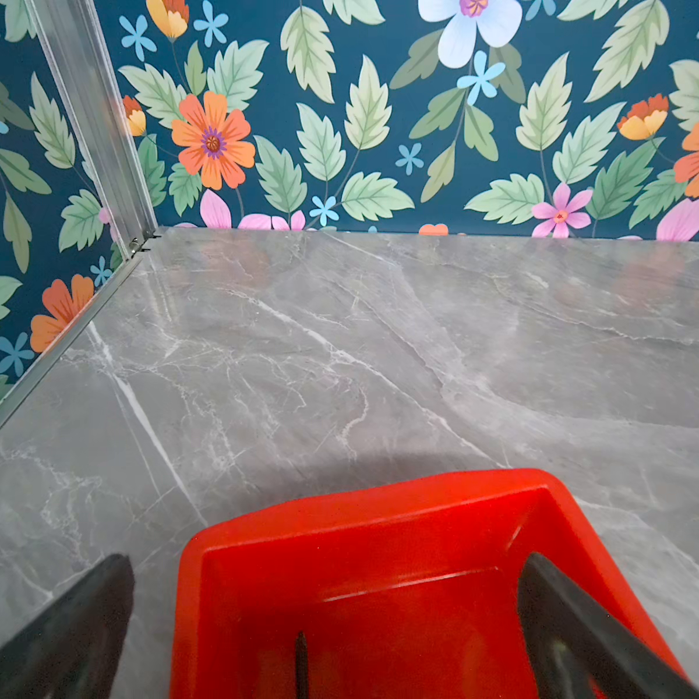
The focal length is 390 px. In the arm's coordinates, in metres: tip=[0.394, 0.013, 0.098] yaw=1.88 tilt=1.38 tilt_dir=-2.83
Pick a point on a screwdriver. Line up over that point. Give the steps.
Screwdriver: at (300, 666)
Where the gripper would land: (337, 682)
Gap right in the picture ≈ -0.014 m
Gap up in the picture ≈ 0.005 m
Picture right, in the arm's axes = (cos(yaw), sin(yaw)) = (cos(1.88), sin(1.88)) = (-0.304, 0.953)
Picture up, in the arm's axes = (-sin(yaw), cos(yaw)) = (-0.953, -0.304)
Move = gap right × picture right + gap up × picture up = -0.014 × (-0.304, 0.953) + 0.005 × (-0.953, -0.304) = (-0.001, -0.015) m
Target = tip + move = (0.394, 0.013) + (-0.001, -0.015) = (0.393, -0.002) m
Length of the move = √((-0.001)² + (-0.015)²) = 0.015 m
Already lined up (within 0.02 m)? 0.015 < 0.02, so yes
